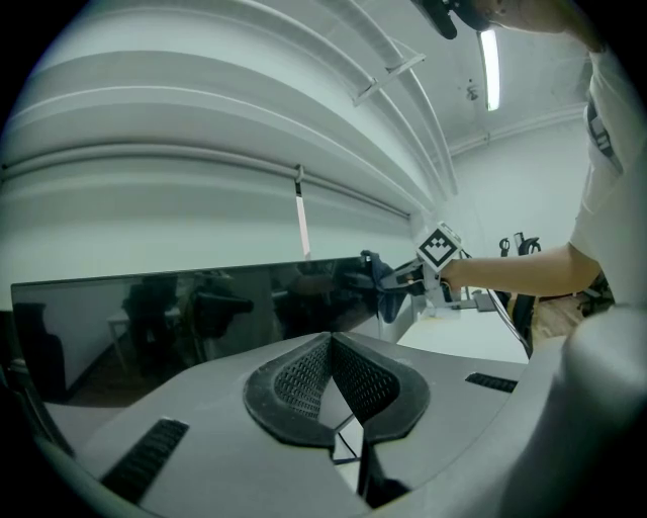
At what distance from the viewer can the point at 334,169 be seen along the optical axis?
0.850 metres

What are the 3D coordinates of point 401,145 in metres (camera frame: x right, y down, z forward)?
(0.800, -1.214, 1.321)

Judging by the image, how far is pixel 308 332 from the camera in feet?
0.701

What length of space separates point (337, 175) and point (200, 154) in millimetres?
758

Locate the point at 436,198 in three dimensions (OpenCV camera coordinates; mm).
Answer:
(1885, -1030, 2218)

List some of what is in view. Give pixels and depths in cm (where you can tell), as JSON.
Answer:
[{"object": "cloth", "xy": [388, 290], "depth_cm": 33.9}, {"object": "screen", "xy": [182, 314]}]

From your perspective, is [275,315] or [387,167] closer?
[275,315]

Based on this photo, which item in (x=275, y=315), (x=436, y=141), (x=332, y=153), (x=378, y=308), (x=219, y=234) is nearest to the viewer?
(x=275, y=315)

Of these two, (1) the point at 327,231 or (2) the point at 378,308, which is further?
(1) the point at 327,231

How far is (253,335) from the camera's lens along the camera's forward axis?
159mm

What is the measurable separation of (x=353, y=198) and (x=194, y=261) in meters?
1.076

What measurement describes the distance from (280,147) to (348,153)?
16.62 inches

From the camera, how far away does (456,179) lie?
55.10 inches

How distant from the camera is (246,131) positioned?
473mm

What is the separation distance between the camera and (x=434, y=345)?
0.596 metres

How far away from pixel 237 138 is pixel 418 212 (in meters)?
2.114

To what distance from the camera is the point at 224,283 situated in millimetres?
151

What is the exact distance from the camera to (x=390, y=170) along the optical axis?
1.203 metres
